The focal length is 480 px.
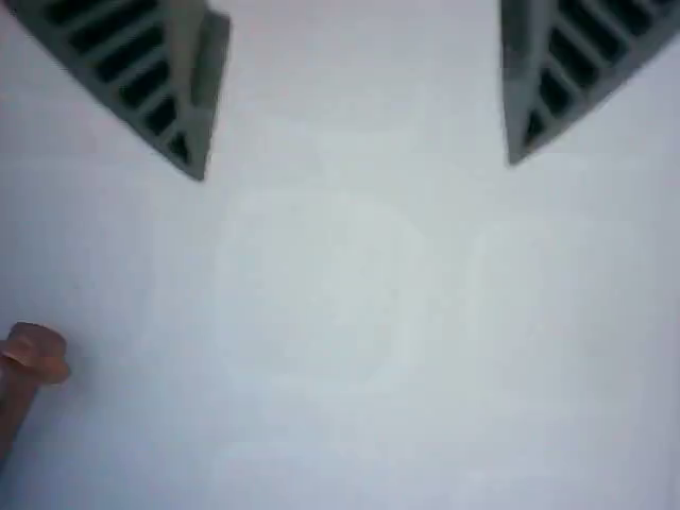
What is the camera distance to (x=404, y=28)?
0.291m

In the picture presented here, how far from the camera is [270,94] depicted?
0.294 metres

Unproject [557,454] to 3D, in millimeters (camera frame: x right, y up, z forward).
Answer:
(121, -111, 268)

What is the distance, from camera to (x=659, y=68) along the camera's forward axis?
0.925 feet

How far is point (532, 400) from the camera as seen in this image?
0.889 feet

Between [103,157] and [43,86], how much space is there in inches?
2.43

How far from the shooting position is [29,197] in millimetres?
293

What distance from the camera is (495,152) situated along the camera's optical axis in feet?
0.931

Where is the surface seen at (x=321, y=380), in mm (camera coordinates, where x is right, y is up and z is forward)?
(-11, -73, 278)

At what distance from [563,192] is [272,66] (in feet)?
0.621

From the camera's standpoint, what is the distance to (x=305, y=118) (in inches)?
11.49

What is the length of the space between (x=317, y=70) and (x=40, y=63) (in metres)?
0.173

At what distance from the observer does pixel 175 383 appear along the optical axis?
282mm

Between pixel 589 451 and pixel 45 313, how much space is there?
1.062ft

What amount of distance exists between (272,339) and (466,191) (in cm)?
14.4

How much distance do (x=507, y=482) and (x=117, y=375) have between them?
23.1cm

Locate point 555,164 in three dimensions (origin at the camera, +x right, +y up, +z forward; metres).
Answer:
(0.126, 0.053, 0.281)

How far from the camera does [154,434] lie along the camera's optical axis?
0.280 meters
